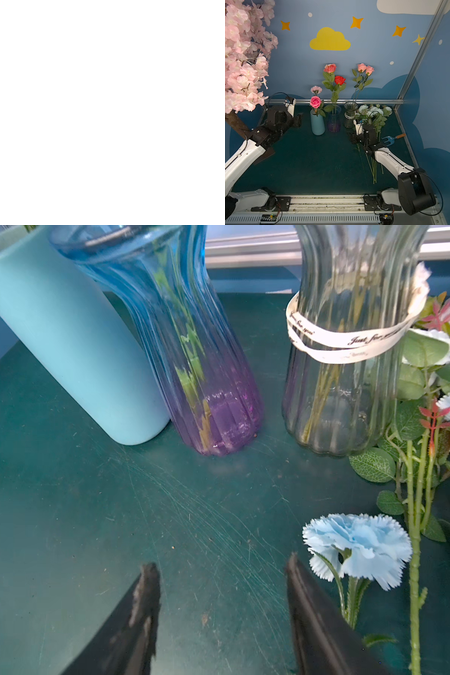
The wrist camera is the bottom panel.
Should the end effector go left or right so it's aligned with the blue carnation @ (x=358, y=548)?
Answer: Right.
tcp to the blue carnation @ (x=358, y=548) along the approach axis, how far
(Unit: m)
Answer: Approx. 0.065 m.
